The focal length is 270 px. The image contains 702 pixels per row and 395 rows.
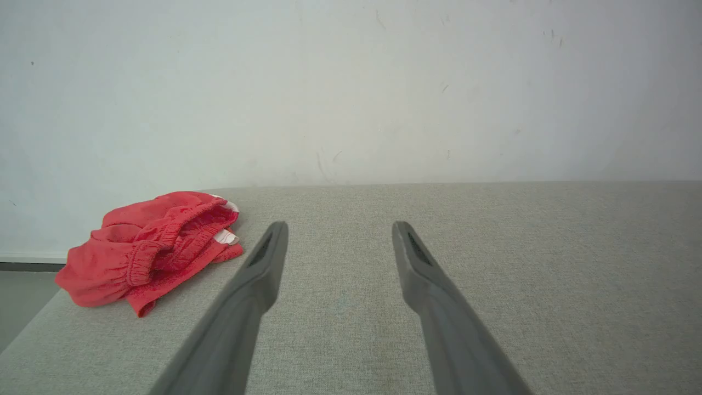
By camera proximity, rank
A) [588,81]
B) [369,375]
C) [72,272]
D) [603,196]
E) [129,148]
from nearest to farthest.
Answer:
1. [369,375]
2. [72,272]
3. [603,196]
4. [588,81]
5. [129,148]

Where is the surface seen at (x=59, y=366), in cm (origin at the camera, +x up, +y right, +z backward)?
(-15.1, -25.1, -21.6)

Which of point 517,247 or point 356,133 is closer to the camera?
point 517,247

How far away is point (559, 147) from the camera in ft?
1.773

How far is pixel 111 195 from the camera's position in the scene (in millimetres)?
646

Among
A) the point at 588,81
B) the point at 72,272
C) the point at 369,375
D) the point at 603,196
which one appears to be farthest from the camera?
the point at 588,81

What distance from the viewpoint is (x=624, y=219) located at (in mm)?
337

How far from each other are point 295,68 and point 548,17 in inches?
16.57

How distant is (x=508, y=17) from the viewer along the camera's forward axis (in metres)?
0.419

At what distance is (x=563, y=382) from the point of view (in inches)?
7.22

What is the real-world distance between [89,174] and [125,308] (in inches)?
21.58

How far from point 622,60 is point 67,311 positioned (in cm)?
86.4

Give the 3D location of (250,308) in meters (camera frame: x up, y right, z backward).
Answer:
(-0.031, -0.026, -0.071)

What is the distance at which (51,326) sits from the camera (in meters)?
0.254

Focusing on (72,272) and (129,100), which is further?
(129,100)

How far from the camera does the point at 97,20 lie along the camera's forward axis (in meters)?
0.434

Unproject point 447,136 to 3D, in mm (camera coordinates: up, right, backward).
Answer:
(107, 191, -536)

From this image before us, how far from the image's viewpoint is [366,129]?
1.748 ft

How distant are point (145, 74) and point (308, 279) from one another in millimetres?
498

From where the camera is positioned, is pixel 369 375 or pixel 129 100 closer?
pixel 369 375

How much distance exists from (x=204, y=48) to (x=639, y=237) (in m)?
0.679

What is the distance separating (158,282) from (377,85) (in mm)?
428

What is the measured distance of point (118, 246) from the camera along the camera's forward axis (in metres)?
0.240
